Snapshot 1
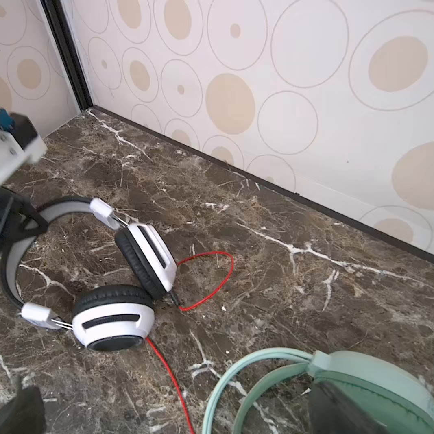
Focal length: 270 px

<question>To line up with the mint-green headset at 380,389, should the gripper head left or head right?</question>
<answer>right</answer>
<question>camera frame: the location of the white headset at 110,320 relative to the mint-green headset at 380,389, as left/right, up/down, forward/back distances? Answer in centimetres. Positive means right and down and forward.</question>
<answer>[-25.2, -4.4, +4.9]</answer>
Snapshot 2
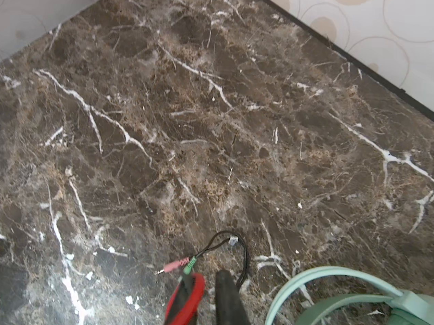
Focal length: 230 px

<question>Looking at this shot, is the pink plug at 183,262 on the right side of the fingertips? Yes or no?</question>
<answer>no</answer>
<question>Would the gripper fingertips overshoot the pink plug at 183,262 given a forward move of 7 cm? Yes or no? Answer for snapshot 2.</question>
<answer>no</answer>
